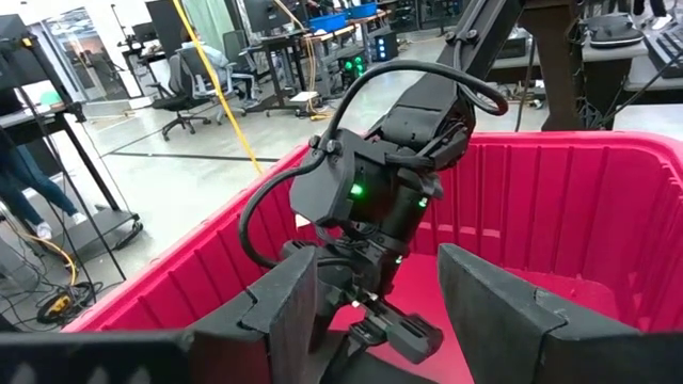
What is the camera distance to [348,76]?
15.312 feet

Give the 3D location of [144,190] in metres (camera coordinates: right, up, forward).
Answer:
(-1.825, 0.052, 3.137)

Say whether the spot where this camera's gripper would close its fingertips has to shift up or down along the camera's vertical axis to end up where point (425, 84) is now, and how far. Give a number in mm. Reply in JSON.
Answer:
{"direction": "up", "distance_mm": 123}

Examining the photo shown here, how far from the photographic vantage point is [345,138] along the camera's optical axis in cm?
25.7

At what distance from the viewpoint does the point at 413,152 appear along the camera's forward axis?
291mm

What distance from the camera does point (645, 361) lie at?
0.130 feet

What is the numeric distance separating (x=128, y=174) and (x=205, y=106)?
5.220ft

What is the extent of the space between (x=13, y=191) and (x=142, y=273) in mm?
2844

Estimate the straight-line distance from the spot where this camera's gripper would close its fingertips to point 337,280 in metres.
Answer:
0.17

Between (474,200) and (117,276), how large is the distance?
7.613 feet

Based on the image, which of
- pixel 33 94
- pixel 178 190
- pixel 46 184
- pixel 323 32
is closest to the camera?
pixel 33 94

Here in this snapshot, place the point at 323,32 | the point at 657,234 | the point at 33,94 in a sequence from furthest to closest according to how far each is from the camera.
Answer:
the point at 323,32, the point at 33,94, the point at 657,234

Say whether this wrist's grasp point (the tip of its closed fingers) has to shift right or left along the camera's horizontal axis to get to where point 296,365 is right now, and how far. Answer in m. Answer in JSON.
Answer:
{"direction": "left", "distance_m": 0.021}

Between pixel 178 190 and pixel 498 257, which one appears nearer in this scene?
pixel 498 257

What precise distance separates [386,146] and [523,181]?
0.23m

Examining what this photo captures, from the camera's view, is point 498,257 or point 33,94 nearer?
point 498,257

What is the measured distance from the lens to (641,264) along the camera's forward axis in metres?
0.35

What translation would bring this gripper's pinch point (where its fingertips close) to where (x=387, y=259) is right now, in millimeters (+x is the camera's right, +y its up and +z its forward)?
(29, -38, 200)

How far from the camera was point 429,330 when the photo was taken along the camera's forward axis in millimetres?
287

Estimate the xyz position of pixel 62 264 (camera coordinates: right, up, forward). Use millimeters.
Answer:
(-1889, -456, 2290)

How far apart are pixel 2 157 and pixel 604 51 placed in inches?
124.16

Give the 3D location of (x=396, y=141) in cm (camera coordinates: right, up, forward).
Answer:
(4.7, 5.0, 31.4)

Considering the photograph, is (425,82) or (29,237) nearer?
(425,82)

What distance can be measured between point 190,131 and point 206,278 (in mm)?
4600

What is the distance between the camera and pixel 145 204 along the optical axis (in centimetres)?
289.8

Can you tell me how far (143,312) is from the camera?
0.958 ft

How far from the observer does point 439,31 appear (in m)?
5.83
